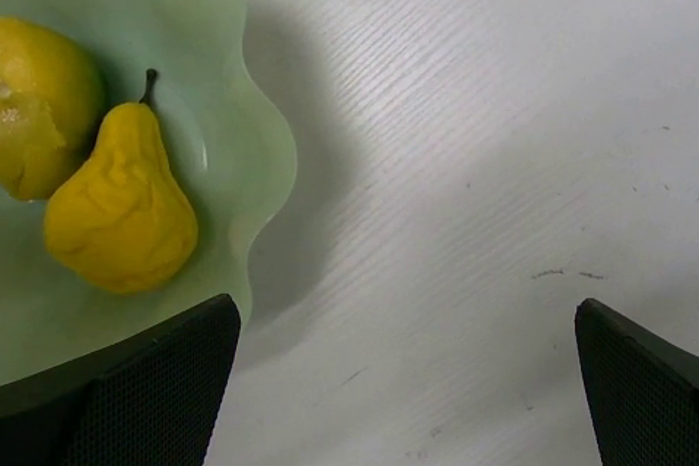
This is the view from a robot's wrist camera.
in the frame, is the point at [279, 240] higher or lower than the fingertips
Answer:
higher
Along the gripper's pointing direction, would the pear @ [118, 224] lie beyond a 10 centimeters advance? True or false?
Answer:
false
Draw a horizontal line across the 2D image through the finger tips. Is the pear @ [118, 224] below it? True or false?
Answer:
false
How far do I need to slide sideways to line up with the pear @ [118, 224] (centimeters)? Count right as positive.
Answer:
-12.9
